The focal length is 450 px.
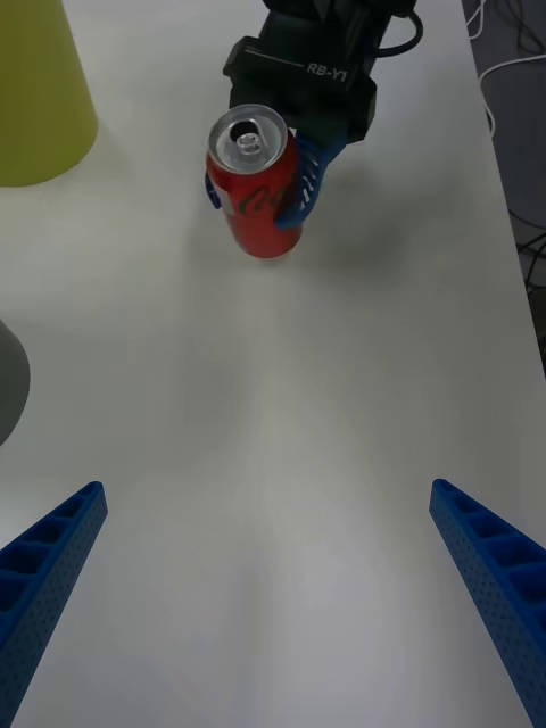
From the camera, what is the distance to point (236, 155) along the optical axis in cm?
28.1

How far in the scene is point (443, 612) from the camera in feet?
0.988

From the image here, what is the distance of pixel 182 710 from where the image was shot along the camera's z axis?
285 mm

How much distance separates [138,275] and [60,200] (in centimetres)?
12.8

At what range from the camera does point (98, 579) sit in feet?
1.034

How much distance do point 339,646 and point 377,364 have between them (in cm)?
20.7

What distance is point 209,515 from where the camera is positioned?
33.1cm

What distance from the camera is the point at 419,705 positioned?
282 millimetres

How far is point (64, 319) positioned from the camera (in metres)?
0.398

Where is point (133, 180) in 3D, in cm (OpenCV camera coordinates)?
(-14.0, -18.9, 45.2)

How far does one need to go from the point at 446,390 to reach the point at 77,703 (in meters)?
0.341

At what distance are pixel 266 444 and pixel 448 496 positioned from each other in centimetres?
21.3

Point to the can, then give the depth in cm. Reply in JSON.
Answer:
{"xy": [256, 182], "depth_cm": 28.9}

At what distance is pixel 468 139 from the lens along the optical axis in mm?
450

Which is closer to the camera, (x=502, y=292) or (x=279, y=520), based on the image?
(x=279, y=520)

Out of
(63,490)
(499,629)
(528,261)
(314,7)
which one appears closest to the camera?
(499,629)

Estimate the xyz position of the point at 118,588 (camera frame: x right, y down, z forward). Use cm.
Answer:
(-10.8, 15.7, 31.3)

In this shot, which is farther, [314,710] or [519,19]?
[519,19]
